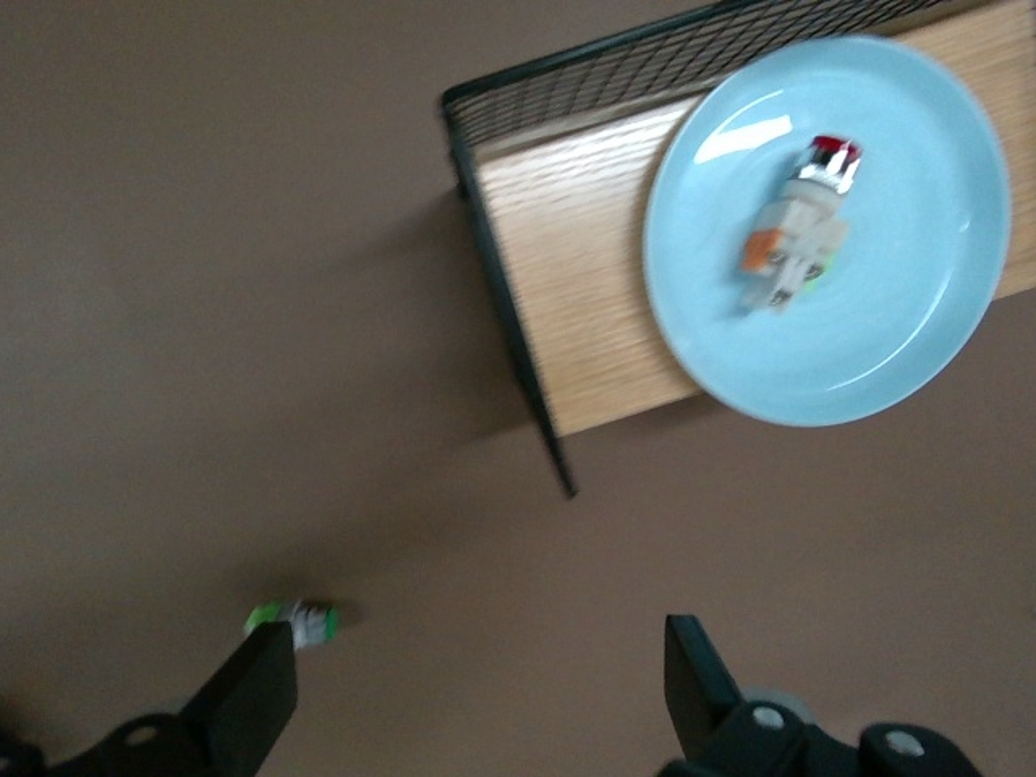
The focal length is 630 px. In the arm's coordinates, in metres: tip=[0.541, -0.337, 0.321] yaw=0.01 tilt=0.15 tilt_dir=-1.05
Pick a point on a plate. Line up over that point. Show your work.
Plate: at (889, 348)
Where the gripper would land: (478, 385)
Gap right in the image ≈ 0.207 m
Gap up in the image ≈ 0.047 m
Image right, in the arm's axes = (cos(yaw), sin(yaw)) = (cos(0.01), sin(0.01)) = (1.000, 0.010)
Image up, in the arm's axes = (-sin(yaw), cos(yaw)) = (-0.010, 1.000)
Move = gap right × image right + gap up × image up = 0.207 × (1.000, 0.010) + 0.047 × (-0.010, 1.000) = (0.207, 0.049) m
New position = tip + move = (0.541, -0.337) + (0.207, 0.049) = (0.748, -0.288) m
Distance to move = √(0.207² + 0.049²) = 0.213 m
Lined up before moving (within 0.02 m)? 0.213 ≥ 0.02, so no
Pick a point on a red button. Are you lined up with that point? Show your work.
Red button: at (798, 220)
Where the gripper would land: (478, 385)
Gap right in the image ≈ 0.148 m
Gap up in the image ≈ 0.110 m
Image right, in the arm's axes = (cos(yaw), sin(yaw)) = (cos(0.01), sin(0.01)) = (1.000, 0.010)
Image up, in the arm's axes = (-sin(yaw), cos(yaw)) = (-0.010, 1.000)
Move = gap right × image right + gap up × image up = 0.148 × (1.000, 0.010) + 0.110 × (-0.010, 1.000) = (0.147, 0.111) m
New position = tip + move = (0.541, -0.337) + (0.147, 0.111) = (0.688, -0.226) m
Distance to move = √(0.147² + 0.111²) = 0.184 m
Lined up (within 0.02 m)? 0.184 ≥ 0.02, so no
